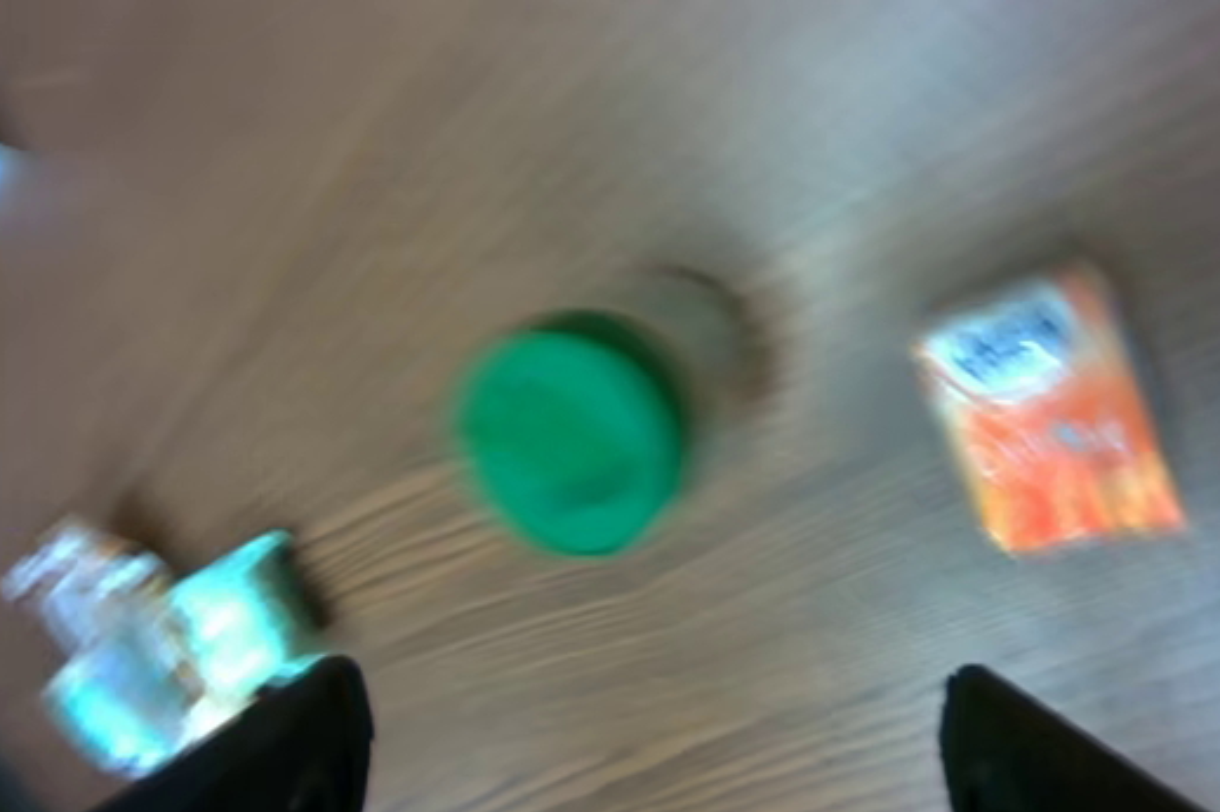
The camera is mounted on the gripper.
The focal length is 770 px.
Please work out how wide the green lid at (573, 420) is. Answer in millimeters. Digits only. 63
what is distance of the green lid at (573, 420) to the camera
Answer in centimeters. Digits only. 20
